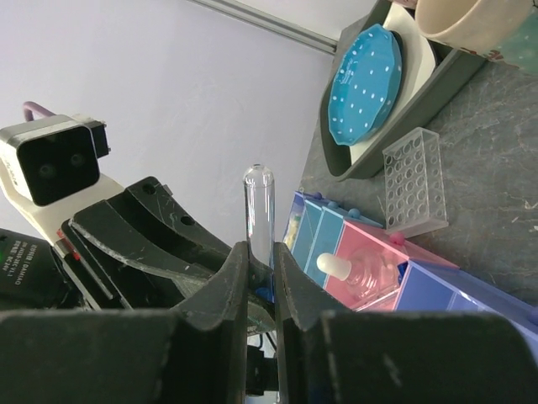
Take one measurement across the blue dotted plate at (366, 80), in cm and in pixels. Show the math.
Actual span: about 19.0 cm
Edge pixels: (339, 144), (390, 33)
Span in pixels = sqrt((390 - 339)^2 + (144 - 33)^2) = 122 px
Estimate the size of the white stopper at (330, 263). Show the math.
Actual span: about 4.7 cm
Edge pixels: (317, 258), (350, 272)
Span in pixels = sqrt((350 - 317)^2 + (272 - 258)^2) = 36 px
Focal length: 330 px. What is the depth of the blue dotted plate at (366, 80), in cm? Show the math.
Distance from the camera = focal length * actual span / span in pixels = 330 * 19.0 / 122 = 51.4 cm
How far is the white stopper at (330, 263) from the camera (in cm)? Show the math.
Distance from the camera = focal length * actual span / span in pixels = 330 * 4.7 / 36 = 43.1 cm
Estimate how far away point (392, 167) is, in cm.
47.8
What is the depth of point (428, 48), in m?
0.44
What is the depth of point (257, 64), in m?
0.86
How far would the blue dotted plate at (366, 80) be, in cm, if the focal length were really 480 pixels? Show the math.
Distance from the camera = focal length * actual span / span in pixels = 480 * 19.0 / 122 = 74.8 cm
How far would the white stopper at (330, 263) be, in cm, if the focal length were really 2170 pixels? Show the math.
Distance from the camera = focal length * actual span / span in pixels = 2170 * 4.7 / 36 = 283.3 cm
